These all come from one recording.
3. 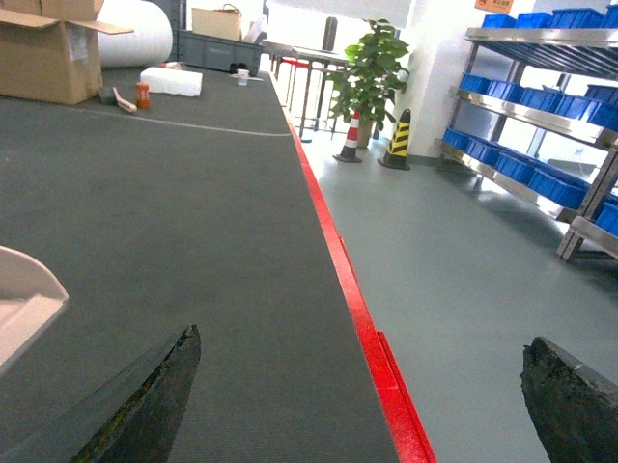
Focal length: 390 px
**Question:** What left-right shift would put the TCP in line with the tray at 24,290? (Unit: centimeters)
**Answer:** Left 19.9 centimetres

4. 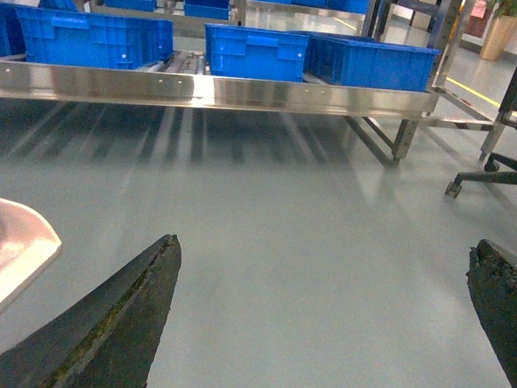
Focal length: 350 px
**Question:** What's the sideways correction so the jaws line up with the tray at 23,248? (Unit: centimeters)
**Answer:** Left 18.1 centimetres

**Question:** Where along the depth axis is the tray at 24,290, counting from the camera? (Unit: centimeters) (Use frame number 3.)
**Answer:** About 24.7 centimetres

